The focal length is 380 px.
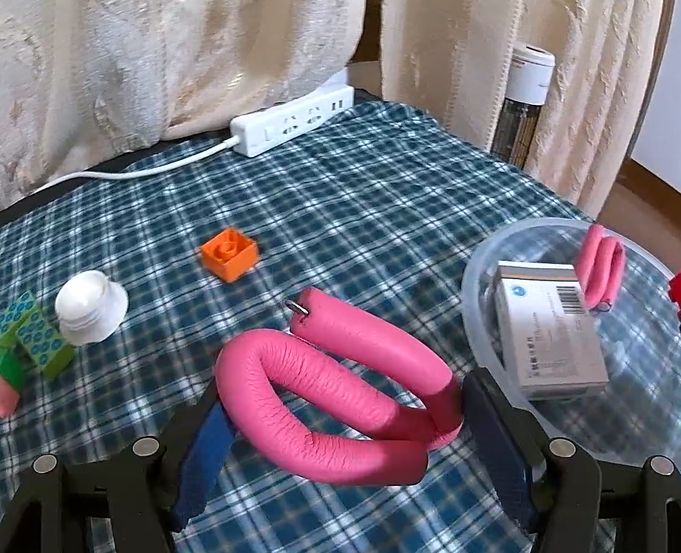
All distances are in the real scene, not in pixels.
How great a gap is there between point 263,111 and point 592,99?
1.070 metres

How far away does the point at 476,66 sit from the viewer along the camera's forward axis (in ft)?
1.612

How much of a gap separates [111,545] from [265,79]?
0.451m

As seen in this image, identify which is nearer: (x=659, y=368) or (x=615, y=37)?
(x=659, y=368)

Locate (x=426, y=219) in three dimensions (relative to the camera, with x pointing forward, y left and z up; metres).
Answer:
(0.327, -0.076, 0.051)

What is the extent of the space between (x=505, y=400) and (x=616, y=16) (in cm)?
123.7

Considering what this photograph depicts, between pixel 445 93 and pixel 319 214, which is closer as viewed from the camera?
pixel 319 214

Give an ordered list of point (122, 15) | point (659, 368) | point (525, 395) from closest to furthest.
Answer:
point (525, 395) → point (659, 368) → point (122, 15)

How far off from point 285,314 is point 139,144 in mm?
322

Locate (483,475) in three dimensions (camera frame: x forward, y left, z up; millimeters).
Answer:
(175, -78, -110)

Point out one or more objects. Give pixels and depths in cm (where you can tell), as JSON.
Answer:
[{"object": "curtain", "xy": [107, 11], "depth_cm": 23.8}, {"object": "white cap", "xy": [88, 306], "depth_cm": 22.7}, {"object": "orange brick", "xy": [229, 255], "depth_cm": 27.1}, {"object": "folded pink padded tube", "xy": [333, 396], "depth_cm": 10.3}, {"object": "white barcoded box", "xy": [549, 339], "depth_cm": 20.4}, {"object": "clear plastic bowl", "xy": [480, 321]}]

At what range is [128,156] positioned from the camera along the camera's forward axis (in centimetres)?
41.1

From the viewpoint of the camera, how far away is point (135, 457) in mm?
69

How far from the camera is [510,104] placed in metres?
0.577

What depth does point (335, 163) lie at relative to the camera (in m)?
0.396

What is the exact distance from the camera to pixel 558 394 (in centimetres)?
18.8

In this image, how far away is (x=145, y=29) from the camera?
0.927ft

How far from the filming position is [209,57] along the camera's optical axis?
41.1 cm
